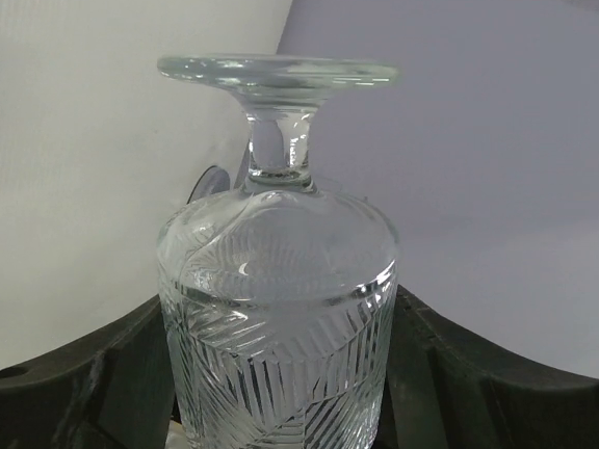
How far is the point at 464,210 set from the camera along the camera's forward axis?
2.685ft

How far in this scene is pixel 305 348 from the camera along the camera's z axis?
94 mm

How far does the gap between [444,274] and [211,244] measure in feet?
2.692

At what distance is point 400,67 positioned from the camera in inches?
30.88

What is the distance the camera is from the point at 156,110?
394mm

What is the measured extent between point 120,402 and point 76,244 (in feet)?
1.004

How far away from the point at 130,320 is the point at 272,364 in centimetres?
4.0

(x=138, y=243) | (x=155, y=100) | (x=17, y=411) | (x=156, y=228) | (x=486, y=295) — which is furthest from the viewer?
(x=486, y=295)

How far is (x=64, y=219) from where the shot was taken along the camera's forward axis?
0.315 meters

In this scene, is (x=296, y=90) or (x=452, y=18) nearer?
(x=296, y=90)

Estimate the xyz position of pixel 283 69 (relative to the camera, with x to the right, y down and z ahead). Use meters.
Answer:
(-0.003, -0.032, 0.084)

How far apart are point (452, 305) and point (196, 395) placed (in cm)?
84.6

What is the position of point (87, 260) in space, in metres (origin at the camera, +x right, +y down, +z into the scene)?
(-0.192, 0.033, 0.371)

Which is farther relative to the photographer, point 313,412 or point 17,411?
point 313,412

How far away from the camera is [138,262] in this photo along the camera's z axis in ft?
1.617

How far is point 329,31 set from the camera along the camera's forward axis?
0.778 metres

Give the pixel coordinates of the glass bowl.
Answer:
(278, 348)

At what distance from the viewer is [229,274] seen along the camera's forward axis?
0.092 m
